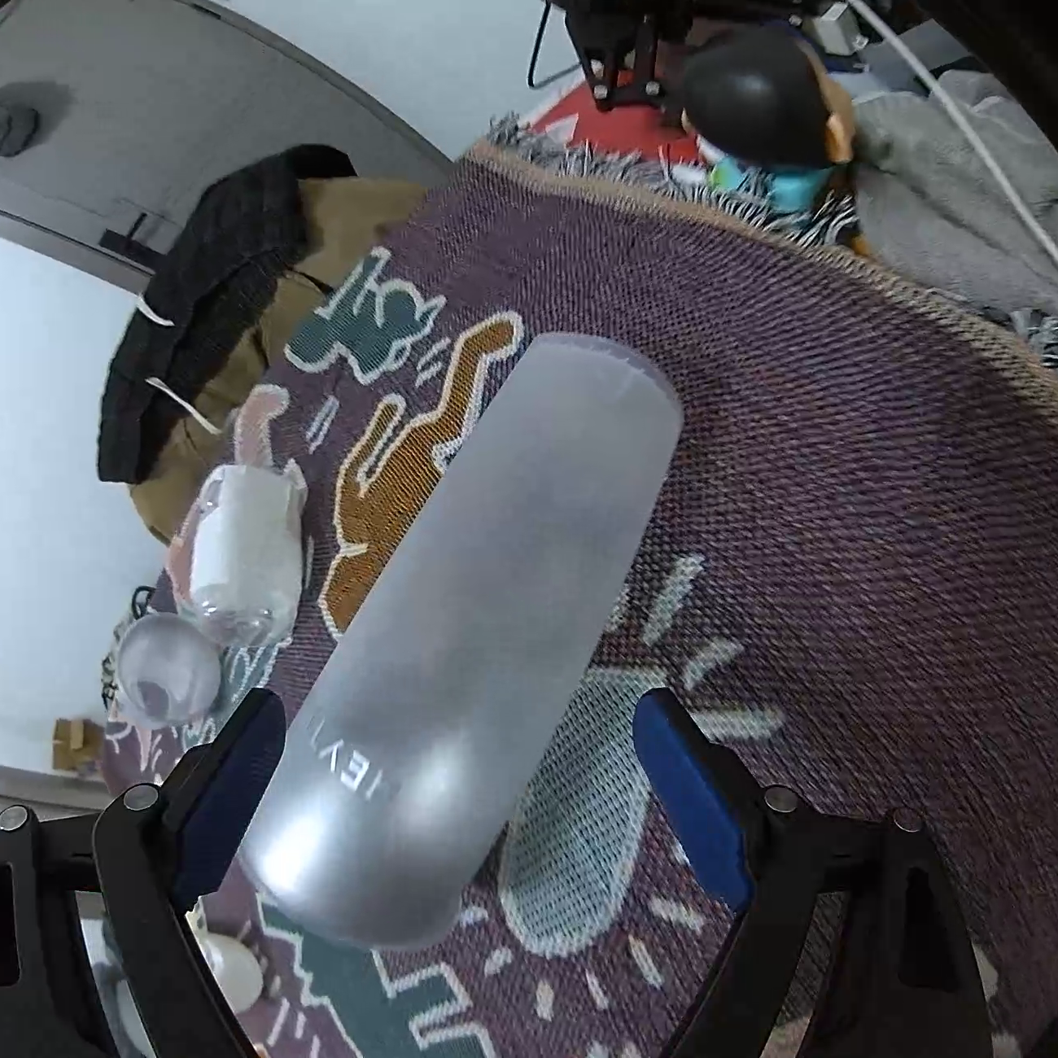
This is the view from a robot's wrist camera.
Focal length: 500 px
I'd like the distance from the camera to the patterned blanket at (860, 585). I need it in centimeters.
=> Somewhere near 10.3 centimeters.
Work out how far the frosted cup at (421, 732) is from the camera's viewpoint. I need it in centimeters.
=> About 11.6 centimeters.
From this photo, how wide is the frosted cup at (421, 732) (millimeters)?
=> Roughly 60 millimeters.
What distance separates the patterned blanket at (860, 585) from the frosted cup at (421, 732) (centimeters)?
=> Around 12.3 centimeters.
